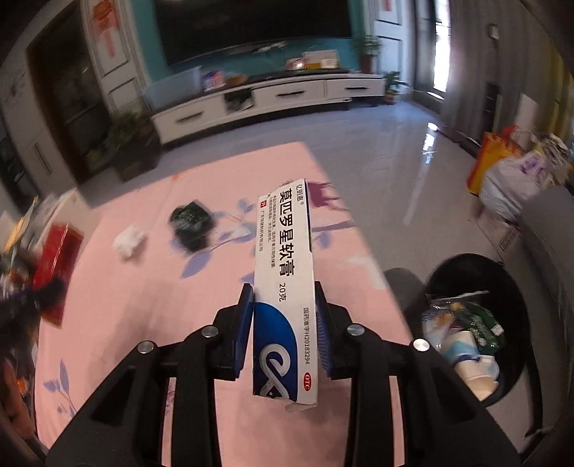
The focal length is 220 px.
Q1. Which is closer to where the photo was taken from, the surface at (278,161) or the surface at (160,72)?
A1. The surface at (278,161)

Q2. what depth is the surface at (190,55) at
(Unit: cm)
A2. 127 centimetres

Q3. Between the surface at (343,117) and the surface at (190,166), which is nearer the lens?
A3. The surface at (190,166)

